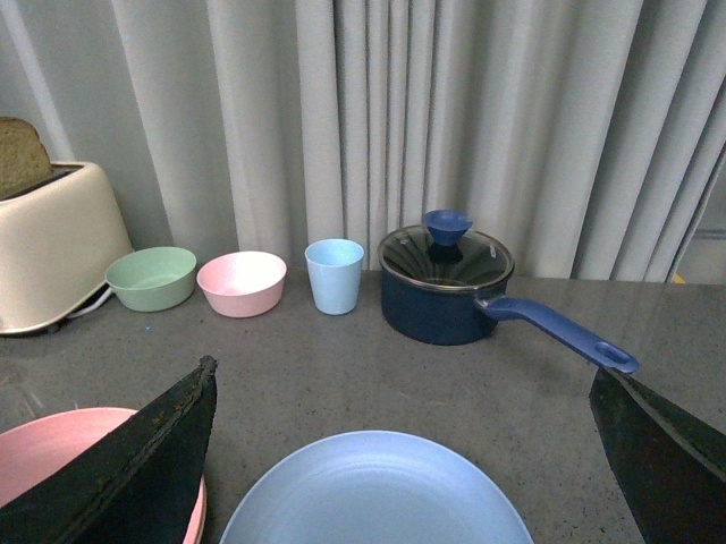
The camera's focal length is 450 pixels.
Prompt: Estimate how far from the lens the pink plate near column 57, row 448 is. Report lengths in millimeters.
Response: 389 millimetres

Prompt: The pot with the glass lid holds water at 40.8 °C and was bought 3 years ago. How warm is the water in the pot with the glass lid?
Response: The water in the pot is at 40.8 °C.

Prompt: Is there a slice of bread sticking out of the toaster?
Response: Yes, a slice of bread is poking out of the top of the toaster.

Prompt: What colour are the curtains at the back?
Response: The curtains are light grey.

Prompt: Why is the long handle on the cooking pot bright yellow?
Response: The pot's long handle is actually blue, not yellow.

